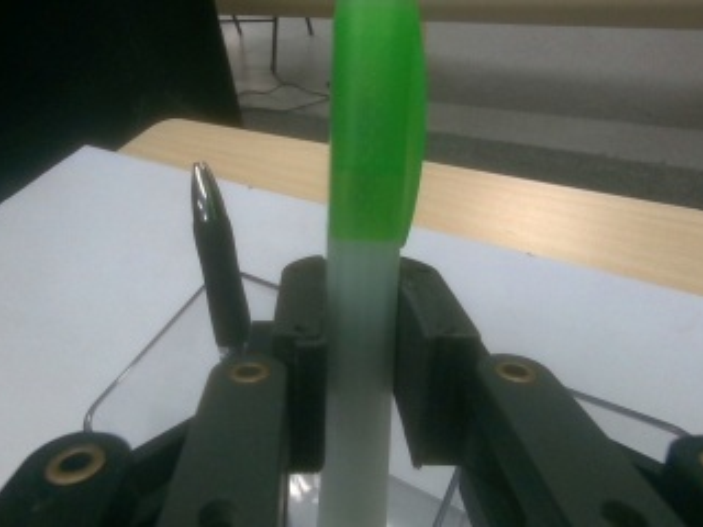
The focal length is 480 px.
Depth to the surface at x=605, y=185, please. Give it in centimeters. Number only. 136.6
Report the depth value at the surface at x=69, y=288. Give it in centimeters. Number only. 29.4
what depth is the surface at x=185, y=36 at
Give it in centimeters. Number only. 106.2
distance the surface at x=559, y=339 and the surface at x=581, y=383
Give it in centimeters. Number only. 2.4
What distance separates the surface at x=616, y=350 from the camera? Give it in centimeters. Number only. 23.3
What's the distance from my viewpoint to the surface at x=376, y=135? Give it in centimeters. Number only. 7.8
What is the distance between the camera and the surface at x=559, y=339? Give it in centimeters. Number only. 23.9
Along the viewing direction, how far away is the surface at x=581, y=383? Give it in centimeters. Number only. 22.2
